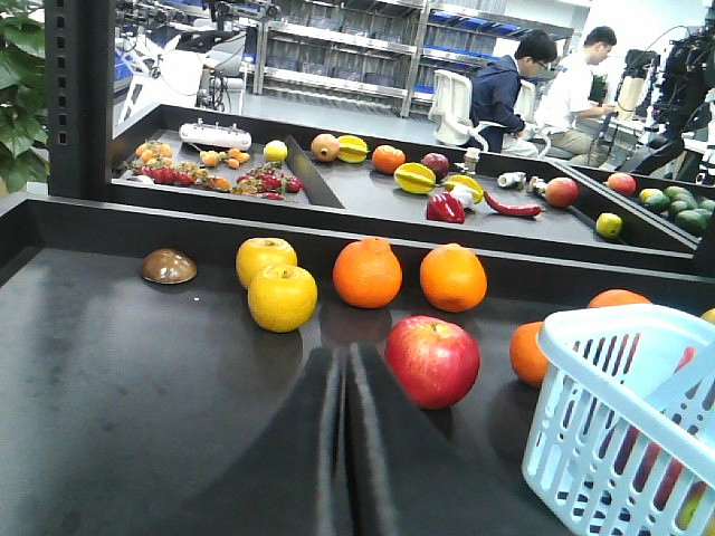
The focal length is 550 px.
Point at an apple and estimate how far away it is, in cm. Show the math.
Position in the image: (432, 360)
Edges: (397, 323), (466, 392)
Apparent span = sqrt((466 - 397)^2 + (392 - 323)^2) = 98 px
True span: about 9.6 cm
Distance = focal length * true span / apparent span = 550 * 9.6 / 98 = 53.9 cm
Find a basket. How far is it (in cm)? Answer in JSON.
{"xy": [611, 479], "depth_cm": 41.9}
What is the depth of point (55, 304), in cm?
63.3
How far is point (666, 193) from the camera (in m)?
1.665
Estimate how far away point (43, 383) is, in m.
0.505
